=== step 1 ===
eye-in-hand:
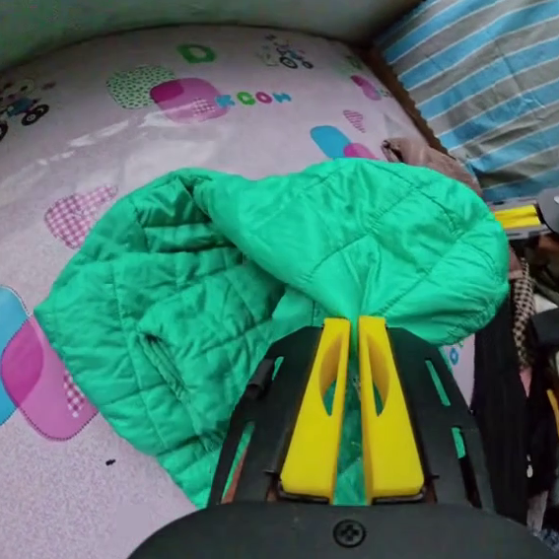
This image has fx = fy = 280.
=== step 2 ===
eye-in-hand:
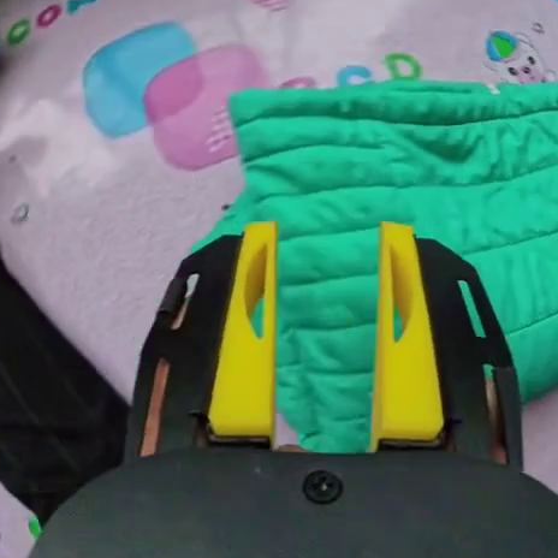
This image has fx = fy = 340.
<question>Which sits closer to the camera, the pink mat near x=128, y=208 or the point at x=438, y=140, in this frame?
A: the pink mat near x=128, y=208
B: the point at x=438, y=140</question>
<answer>B: the point at x=438, y=140</answer>
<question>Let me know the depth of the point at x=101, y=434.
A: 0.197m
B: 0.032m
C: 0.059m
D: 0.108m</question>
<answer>A: 0.197m</answer>
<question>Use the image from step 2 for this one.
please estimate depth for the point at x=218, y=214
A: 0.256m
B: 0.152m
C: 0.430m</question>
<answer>A: 0.256m</answer>
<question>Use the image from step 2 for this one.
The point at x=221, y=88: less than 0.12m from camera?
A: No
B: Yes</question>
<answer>A: No</answer>
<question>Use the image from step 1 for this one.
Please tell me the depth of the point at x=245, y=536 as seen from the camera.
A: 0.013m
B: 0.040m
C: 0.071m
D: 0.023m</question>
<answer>B: 0.040m</answer>
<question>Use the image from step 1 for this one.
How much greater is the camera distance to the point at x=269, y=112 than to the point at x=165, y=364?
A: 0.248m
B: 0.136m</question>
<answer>A: 0.248m</answer>
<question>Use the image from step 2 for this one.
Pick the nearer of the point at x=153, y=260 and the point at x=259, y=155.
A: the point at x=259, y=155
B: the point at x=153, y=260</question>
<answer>A: the point at x=259, y=155</answer>
